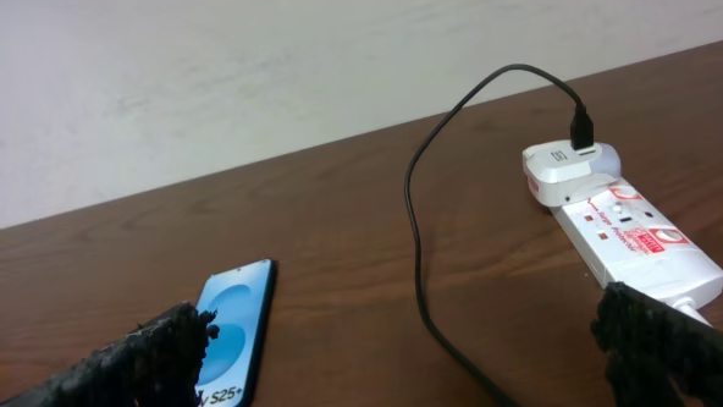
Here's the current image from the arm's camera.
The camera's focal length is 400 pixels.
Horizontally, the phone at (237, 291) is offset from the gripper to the left.
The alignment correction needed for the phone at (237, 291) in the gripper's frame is 0.145 m left and 0.178 m down.
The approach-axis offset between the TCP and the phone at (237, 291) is 0.229 m.
